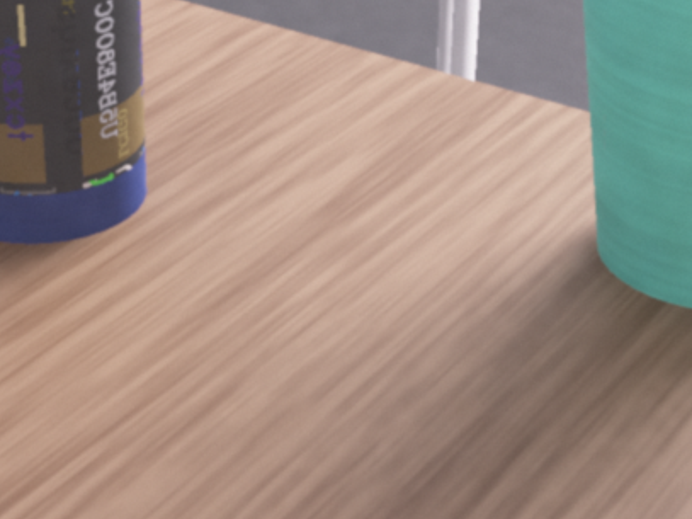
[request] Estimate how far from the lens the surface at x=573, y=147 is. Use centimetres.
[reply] around 60 cm
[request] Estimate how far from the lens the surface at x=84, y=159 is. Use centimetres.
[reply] around 53 cm
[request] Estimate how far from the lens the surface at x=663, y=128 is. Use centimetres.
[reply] around 49 cm
